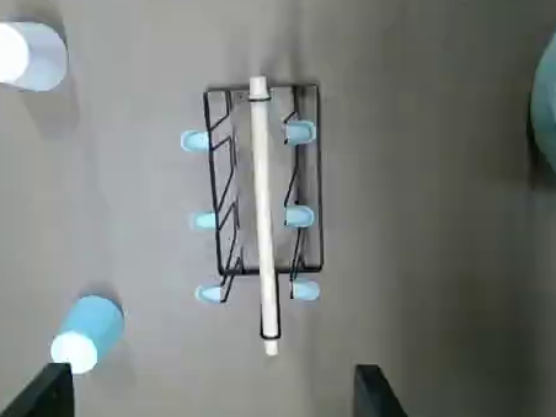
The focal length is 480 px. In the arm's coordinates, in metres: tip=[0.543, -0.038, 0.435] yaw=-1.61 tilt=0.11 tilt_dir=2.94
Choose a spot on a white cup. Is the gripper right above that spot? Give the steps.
White cup: at (22, 55)
Going straight down, the gripper lands at: (247, 174)
Offset right in the picture: about -0.221 m
Offset up in the picture: about 0.133 m
Picture right, in the arm's axes = (cos(yaw), sin(yaw)) = (cos(-1.61), sin(-1.61)) = (-0.039, -0.999)
Picture up, in the arm's axes = (-sin(yaw), cos(yaw)) = (0.999, -0.039)
Move = offset right * picture right + offset up * picture up = -0.221 * (-0.039, -0.999) + 0.133 * (0.999, -0.039) = (0.141, 0.216) m
Goal = tip + move = (0.543, -0.038) + (0.141, 0.216) = (0.684, 0.178) m
Distance to move = sqrt(0.141^2 + 0.216^2) = 0.258 m
Lined up (within 0.02 m)? 0.258 >= 0.02, so no
